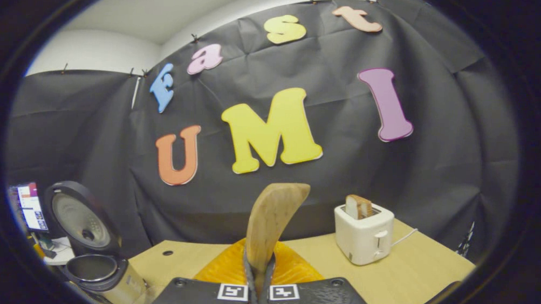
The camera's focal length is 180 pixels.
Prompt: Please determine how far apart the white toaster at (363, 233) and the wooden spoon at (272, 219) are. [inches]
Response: My estimate is 14.9in.

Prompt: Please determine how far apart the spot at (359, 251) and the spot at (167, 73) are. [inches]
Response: My estimate is 53.7in.

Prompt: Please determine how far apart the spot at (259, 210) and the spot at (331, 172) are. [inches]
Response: My estimate is 20.5in.

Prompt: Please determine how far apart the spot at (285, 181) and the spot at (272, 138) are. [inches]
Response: My estimate is 7.0in.

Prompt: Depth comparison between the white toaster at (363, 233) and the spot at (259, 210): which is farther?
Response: The white toaster at (363, 233), I'd say.

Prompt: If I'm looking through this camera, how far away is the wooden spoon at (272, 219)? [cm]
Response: Roughly 8.9cm from the viewpoint.

